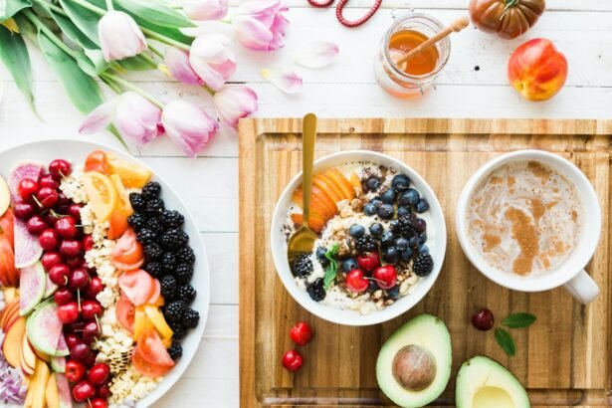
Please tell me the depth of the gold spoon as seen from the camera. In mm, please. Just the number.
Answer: 857
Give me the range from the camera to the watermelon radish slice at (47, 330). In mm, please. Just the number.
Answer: 933
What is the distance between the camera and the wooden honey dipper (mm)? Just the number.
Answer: 895
